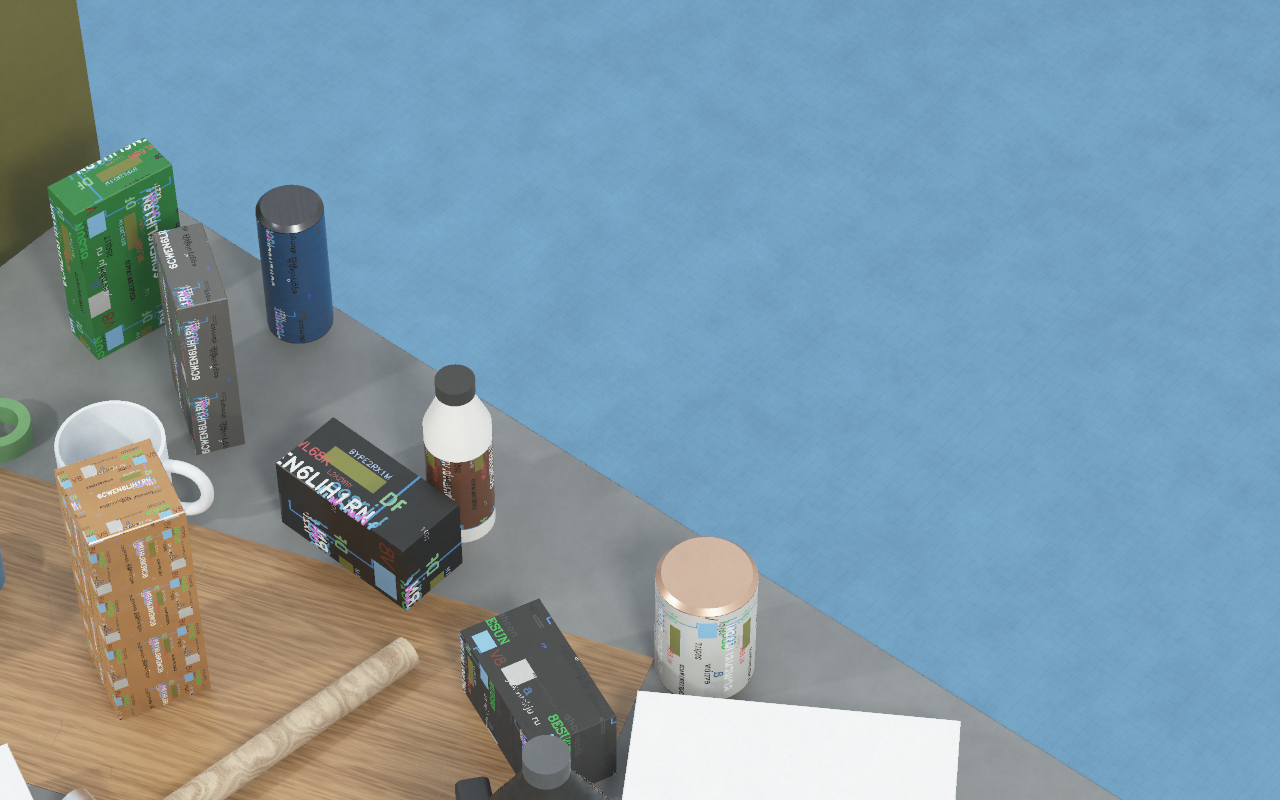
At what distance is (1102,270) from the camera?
401.1 cm

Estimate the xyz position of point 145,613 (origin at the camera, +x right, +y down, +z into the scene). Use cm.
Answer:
(-35.0, 15.1, 251.0)

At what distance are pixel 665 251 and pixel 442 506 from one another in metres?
1.433

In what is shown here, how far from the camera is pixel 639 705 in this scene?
2.516 meters

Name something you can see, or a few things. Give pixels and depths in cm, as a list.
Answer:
- box (134, 577): 247.7 cm

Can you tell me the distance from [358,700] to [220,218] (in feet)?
5.146

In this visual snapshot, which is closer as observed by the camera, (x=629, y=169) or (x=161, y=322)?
(x=161, y=322)

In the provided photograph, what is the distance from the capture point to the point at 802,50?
4251 mm

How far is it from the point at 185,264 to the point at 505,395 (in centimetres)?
124.2

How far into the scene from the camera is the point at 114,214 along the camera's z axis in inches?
107.27

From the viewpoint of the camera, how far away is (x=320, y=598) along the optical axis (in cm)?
265.9

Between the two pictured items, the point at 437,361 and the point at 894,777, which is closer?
the point at 894,777

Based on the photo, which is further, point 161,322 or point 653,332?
point 653,332

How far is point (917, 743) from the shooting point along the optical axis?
2495mm

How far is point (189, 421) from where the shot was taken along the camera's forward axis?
9.002 feet

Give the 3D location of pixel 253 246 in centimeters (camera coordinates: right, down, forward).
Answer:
(-43.9, -17.5, 403.1)

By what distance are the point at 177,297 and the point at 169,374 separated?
0.603 feet

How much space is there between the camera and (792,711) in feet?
8.245
